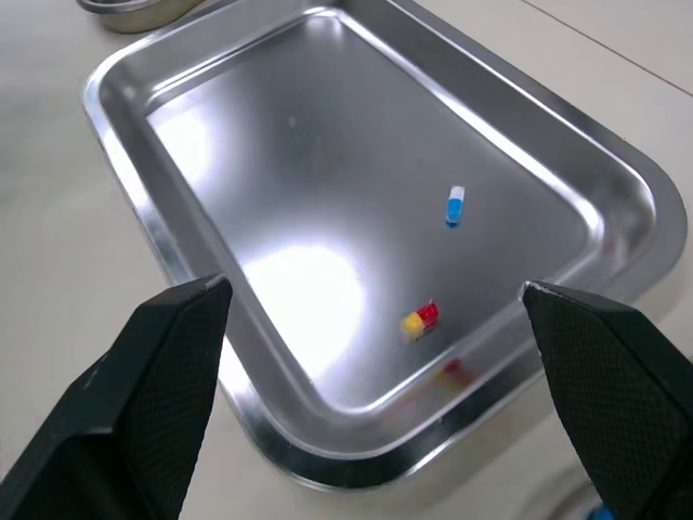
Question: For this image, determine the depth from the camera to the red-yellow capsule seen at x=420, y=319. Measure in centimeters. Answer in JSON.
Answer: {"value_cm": 18.3}

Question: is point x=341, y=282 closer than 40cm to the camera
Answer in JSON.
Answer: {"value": true}

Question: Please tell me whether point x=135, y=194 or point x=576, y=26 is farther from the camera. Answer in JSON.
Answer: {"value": "point x=576, y=26"}

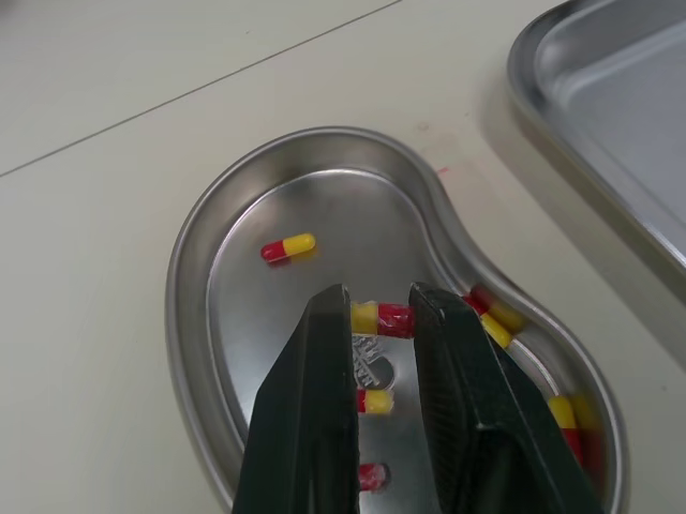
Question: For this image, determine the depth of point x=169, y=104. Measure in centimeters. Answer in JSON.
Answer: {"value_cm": 24.5}

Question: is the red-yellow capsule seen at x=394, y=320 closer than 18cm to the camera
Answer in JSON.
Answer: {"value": true}

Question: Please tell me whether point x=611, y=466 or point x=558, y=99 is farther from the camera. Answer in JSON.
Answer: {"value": "point x=558, y=99"}

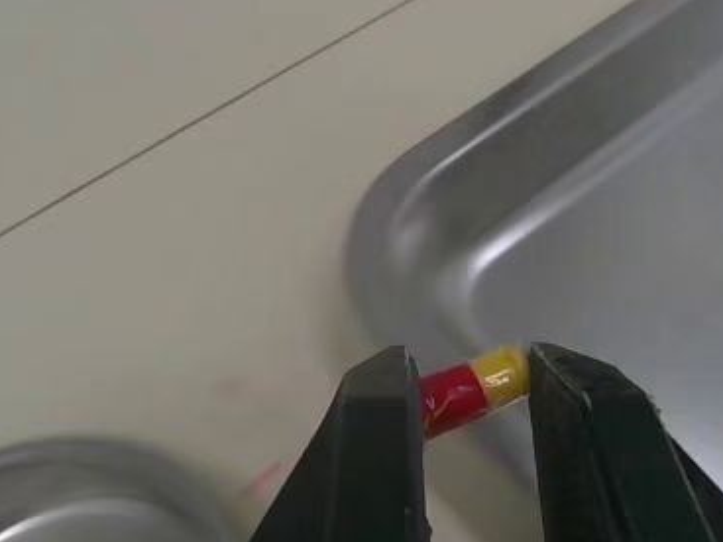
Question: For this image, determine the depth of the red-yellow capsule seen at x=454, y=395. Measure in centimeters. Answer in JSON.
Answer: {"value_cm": 9.4}

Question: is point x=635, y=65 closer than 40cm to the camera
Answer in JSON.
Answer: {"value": true}

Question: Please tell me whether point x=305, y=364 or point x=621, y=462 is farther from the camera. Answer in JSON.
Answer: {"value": "point x=305, y=364"}

